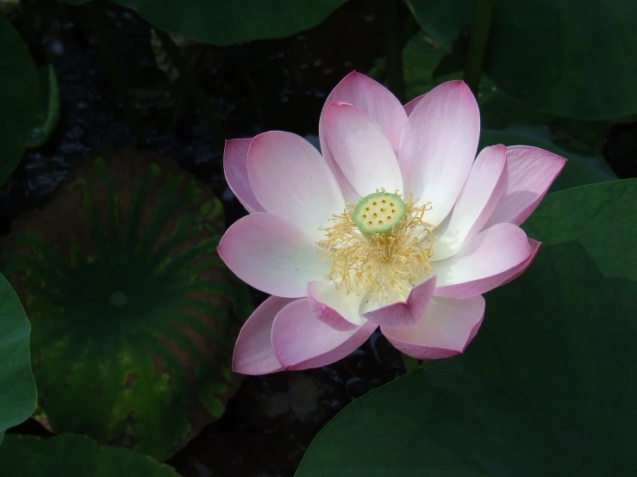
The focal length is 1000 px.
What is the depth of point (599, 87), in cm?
74.9
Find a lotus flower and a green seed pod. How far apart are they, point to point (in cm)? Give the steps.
Lotus flower: pixel (378, 227), depth ≈ 59.7 cm
Green seed pod: pixel (378, 213), depth ≈ 60.3 cm
Difference in the image plane ≈ 0.9 cm
Depth difference = 60.3 - 59.7 = 0.6 cm
Distance = √(difference in the image plane² + depth difference²) = √(0.9² + 0.6²) = 1.1 cm
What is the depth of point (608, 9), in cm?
72.2
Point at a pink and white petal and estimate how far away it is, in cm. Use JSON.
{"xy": [440, 146], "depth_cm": 60.8}
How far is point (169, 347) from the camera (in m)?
0.786
